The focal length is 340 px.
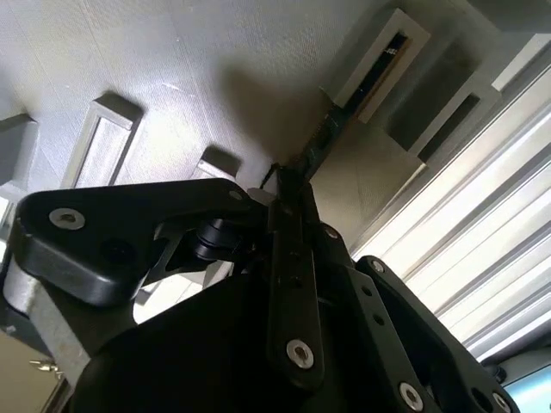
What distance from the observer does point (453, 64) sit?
137 mm

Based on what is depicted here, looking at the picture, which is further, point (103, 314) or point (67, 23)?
point (67, 23)

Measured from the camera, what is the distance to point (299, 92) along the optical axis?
0.142 m

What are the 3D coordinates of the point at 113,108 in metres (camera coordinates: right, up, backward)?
(-0.064, 0.039, -0.135)

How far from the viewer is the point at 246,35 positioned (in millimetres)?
131

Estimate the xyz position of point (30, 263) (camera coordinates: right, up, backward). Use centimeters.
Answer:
(-4.8, -1.1, -6.6)

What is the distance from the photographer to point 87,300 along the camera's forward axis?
67mm

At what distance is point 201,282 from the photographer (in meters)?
0.191

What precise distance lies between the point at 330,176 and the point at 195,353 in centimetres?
11.3

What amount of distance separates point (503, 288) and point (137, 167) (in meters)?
0.219

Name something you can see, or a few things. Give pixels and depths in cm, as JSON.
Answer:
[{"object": "ram", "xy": [331, 129], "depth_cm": 14.1}]

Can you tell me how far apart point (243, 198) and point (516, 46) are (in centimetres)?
12.5

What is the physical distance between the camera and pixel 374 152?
155mm

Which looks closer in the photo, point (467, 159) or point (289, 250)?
point (289, 250)

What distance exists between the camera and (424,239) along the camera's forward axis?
0.612 ft

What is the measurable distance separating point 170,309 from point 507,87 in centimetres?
16.4

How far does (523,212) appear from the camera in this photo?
0.588 ft
